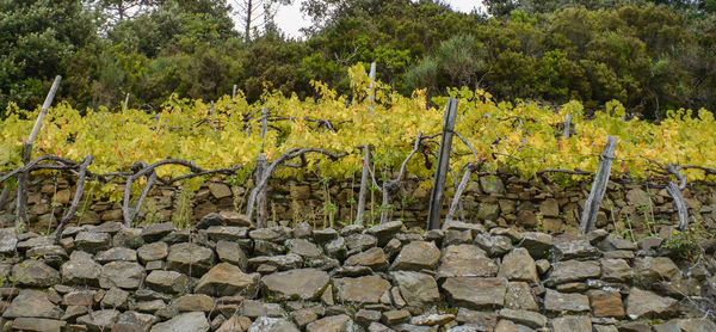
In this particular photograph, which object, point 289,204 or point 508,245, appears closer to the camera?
point 508,245

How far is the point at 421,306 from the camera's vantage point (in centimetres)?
273

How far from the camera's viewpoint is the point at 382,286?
278cm

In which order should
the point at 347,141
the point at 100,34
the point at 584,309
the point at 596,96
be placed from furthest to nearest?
the point at 100,34 → the point at 596,96 → the point at 347,141 → the point at 584,309

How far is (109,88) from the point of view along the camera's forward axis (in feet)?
34.1

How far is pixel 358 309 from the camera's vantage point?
2707mm

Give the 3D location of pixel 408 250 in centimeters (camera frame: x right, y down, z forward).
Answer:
(28, 47, 288)

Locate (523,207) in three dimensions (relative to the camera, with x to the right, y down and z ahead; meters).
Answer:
(1.65, 0.41, 5.12)

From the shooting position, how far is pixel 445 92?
9992mm

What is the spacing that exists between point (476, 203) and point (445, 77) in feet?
18.8

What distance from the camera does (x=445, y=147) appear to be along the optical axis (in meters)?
3.44

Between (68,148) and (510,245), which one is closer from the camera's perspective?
(510,245)

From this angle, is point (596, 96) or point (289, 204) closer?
point (289, 204)

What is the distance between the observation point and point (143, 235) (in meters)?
2.92

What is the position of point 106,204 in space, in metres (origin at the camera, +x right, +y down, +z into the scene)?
(-2.47, 0.38, 5.03)

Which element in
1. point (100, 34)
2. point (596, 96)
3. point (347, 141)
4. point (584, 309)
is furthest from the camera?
point (100, 34)

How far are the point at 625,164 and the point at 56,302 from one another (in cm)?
408

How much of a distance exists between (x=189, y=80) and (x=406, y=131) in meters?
7.44

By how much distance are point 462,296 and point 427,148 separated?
1.82 m

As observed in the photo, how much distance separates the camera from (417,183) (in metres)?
5.02

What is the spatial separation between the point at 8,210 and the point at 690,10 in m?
17.8

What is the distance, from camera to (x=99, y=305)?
2732mm

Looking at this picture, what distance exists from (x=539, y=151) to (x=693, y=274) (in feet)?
6.07
